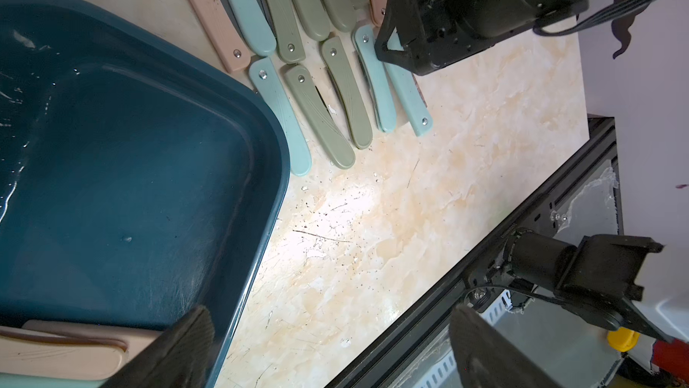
(1) Before approaching the pink knife at (x=38, y=350), how far must I move horizontally and vertically to be lined up? Give it in centimeters. Roughly is fine. Format: JSON Positive means right and up.
Solution: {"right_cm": -18, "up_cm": -7}
(2) How far ahead along the tool axis is the pink knife at (x=38, y=350) from the TCP? Give it in centimeters. Roughly is fine. Format: JSON
Solution: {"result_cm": 3}
